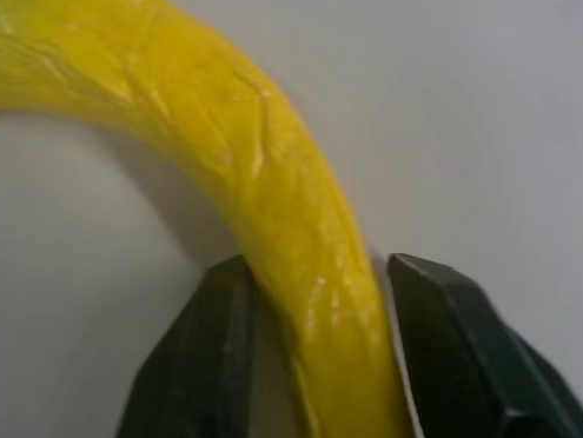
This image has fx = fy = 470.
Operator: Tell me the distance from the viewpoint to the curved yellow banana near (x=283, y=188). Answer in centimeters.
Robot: Somewhere near 7.6 cm.
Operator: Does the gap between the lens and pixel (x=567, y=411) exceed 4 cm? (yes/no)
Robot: Yes.
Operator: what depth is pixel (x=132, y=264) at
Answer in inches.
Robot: Its depth is about 3.8 in.
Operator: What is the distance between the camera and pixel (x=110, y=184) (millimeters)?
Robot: I'd estimate 99 mm.
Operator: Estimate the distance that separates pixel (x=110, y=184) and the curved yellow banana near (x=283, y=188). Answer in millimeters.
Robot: roughly 44 mm
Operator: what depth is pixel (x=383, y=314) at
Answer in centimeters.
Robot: About 7.9 cm from the camera.
